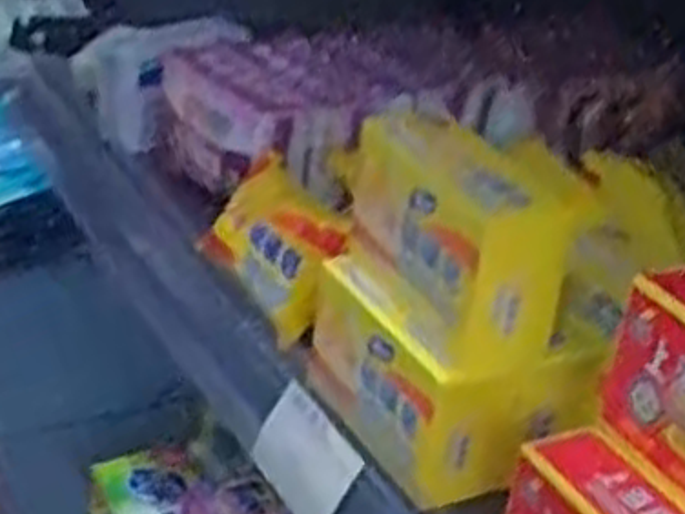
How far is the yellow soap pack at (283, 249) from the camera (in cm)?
59.6
